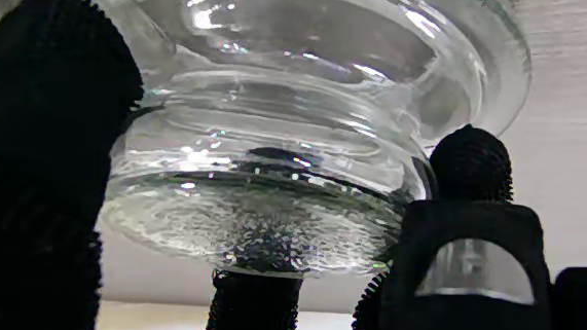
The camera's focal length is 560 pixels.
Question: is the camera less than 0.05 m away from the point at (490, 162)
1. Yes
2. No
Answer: 2

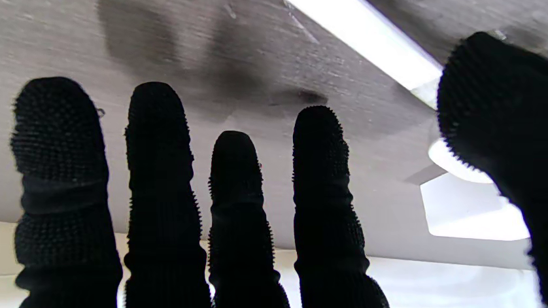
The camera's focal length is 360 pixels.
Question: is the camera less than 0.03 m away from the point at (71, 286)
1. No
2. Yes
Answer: 1

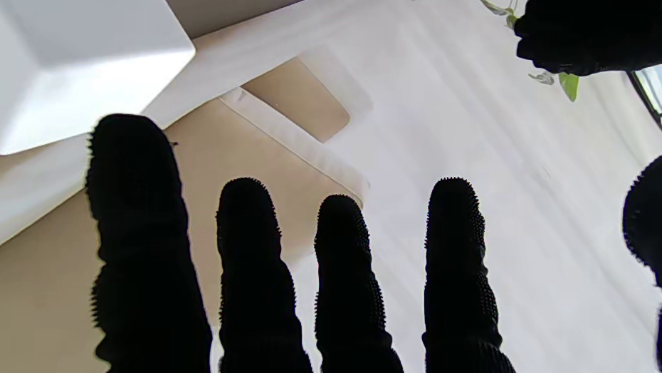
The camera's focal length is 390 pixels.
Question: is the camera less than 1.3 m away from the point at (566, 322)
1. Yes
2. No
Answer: 1

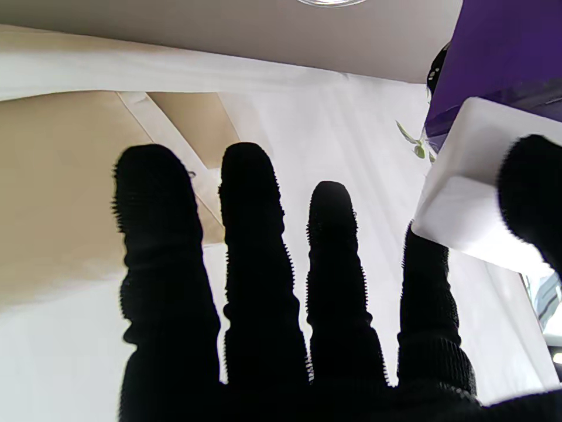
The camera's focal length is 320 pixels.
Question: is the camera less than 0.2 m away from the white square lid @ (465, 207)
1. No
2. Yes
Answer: 2

